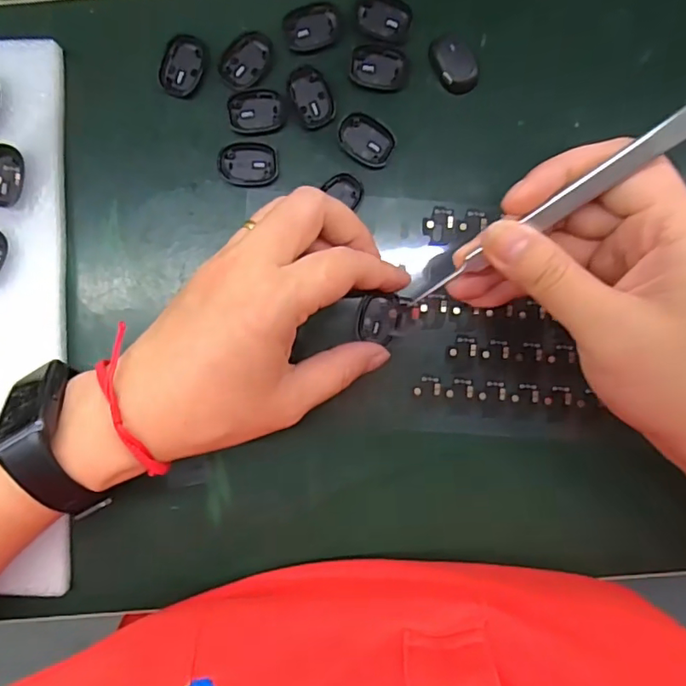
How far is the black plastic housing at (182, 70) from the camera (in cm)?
25.8
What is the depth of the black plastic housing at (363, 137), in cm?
25.9
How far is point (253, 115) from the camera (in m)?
0.257
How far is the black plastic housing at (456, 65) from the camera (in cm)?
25.8
